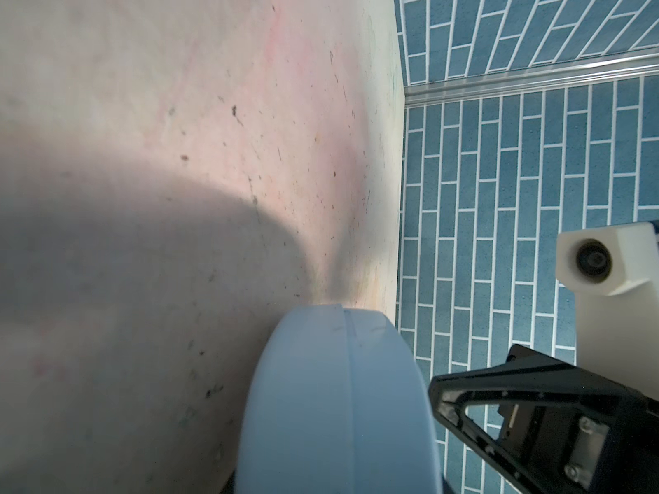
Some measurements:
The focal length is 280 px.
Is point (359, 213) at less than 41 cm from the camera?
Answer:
yes
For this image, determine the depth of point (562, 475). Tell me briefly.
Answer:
Point (562, 475) lies at roughly 11.2 cm from the camera.
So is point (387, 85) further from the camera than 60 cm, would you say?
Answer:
no
